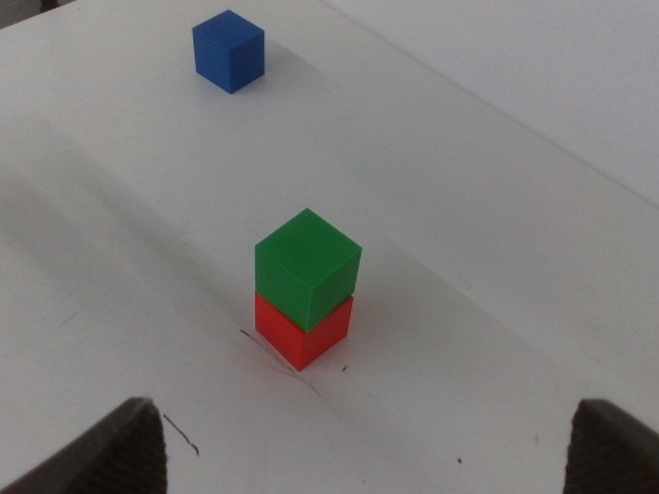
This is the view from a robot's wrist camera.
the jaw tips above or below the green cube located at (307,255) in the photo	below
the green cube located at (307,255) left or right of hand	left
